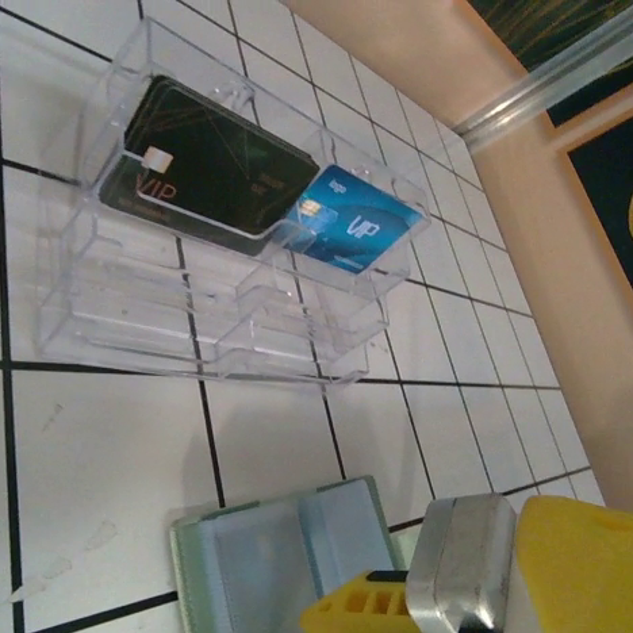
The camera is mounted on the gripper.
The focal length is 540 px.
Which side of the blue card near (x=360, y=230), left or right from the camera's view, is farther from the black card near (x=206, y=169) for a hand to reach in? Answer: right
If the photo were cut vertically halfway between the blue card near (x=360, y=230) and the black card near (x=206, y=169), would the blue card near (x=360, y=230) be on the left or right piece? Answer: right
